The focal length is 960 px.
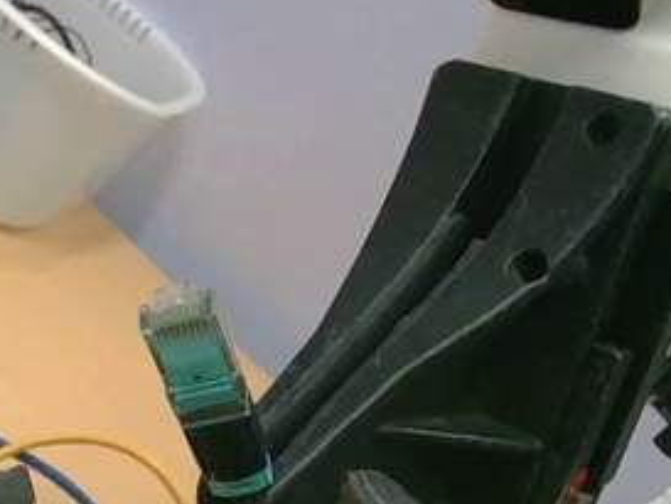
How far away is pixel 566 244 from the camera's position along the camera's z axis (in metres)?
0.20

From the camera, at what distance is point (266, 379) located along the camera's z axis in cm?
84.4

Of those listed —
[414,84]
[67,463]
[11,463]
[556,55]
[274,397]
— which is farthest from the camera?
[414,84]

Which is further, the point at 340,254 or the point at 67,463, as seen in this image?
the point at 340,254

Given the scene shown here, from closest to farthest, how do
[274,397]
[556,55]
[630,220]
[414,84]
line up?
[274,397]
[630,220]
[556,55]
[414,84]

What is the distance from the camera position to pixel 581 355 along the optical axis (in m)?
0.22

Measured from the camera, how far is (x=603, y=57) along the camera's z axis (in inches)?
9.37

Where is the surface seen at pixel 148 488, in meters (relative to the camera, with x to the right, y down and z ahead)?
(-0.116, 0.146, 0.579)

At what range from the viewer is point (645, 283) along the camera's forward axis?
8.98 inches

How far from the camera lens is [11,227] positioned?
0.72 meters

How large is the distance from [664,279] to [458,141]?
5.6 centimetres

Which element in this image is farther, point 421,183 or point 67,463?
point 67,463

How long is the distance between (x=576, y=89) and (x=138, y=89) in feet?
2.29

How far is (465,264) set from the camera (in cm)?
20.9

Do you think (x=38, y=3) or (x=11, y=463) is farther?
(x=38, y=3)

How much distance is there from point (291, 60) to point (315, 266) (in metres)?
0.18

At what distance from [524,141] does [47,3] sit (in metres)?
0.74

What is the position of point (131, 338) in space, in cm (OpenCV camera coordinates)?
(-15.5, 6.5, 72.1)

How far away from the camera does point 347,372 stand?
19.5 centimetres

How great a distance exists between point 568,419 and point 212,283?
698 mm

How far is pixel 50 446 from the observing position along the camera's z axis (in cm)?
50.7

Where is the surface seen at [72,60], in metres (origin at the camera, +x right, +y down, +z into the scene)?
(-0.171, -0.124, 0.629)

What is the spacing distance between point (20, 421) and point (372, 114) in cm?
43.1
